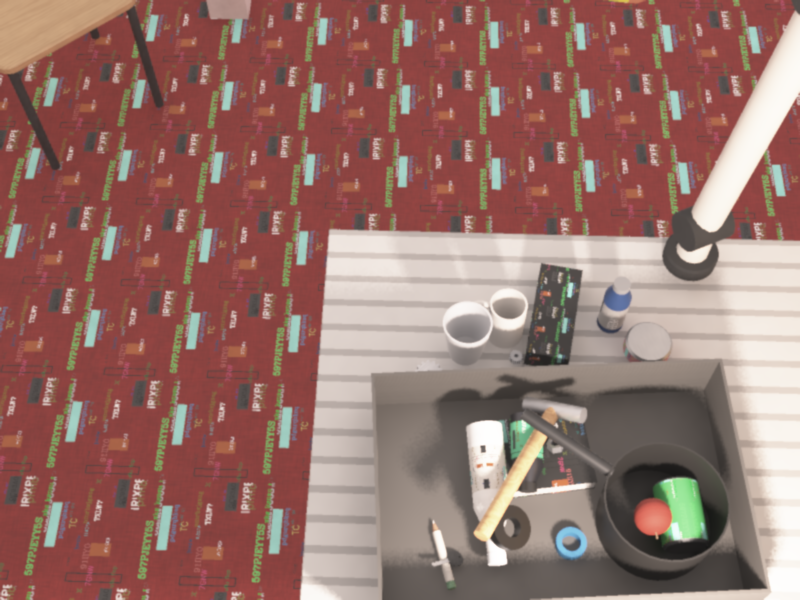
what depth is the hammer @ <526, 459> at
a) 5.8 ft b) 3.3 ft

a)

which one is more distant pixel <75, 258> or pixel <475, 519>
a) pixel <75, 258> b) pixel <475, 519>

a)

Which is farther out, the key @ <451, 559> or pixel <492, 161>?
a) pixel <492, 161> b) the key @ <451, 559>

a)

